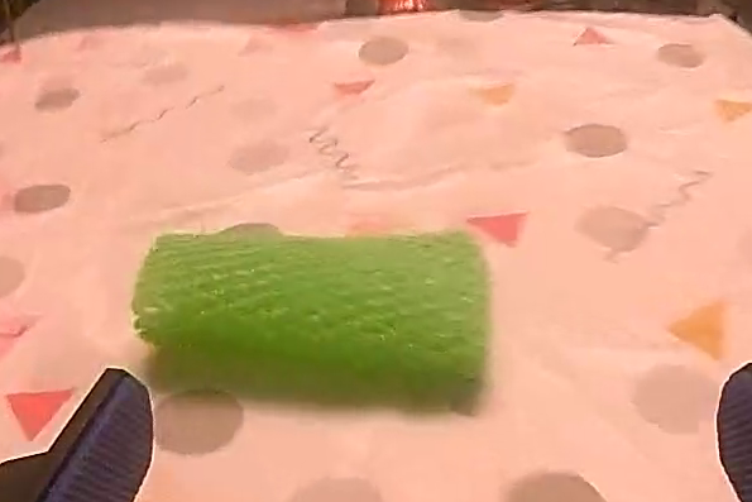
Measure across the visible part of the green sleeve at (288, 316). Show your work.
Actual size: about 11.9 cm
Edges: (135, 317), (488, 315)
Size in the image = sqrt((488 - 135)^2 + (317 - 315)^2) = 353 px
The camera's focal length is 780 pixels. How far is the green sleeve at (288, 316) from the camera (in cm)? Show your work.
Depth = focal length * actual size / size in the image = 780 * 11.9 / 353 = 26.3 cm
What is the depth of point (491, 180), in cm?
36.8
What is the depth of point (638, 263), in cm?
31.0
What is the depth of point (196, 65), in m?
0.51
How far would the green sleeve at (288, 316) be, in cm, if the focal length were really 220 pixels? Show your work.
Depth = focal length * actual size / size in the image = 220 * 11.9 / 353 = 7.4 cm
